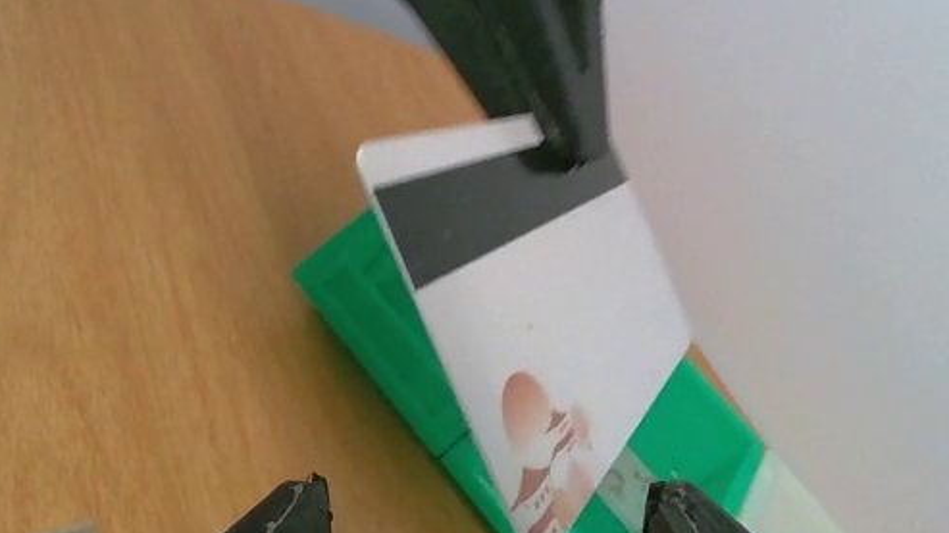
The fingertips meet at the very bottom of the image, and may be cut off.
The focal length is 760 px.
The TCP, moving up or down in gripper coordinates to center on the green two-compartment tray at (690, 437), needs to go 24.0 cm down.
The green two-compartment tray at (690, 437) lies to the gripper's right.
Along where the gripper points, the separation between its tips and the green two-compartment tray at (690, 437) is 30.9 cm.
